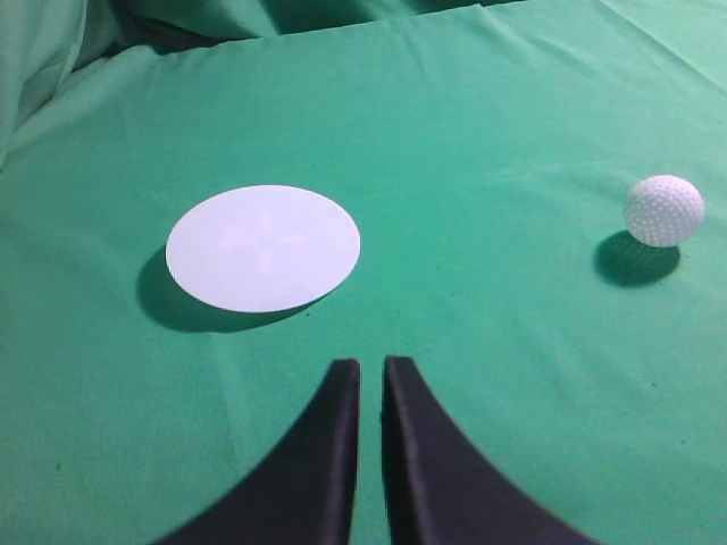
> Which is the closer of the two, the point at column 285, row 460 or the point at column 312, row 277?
point at column 285, row 460
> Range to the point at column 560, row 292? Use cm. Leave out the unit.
30.2
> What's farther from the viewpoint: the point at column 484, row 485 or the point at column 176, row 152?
point at column 176, row 152
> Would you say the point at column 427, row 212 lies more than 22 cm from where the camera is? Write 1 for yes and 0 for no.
1
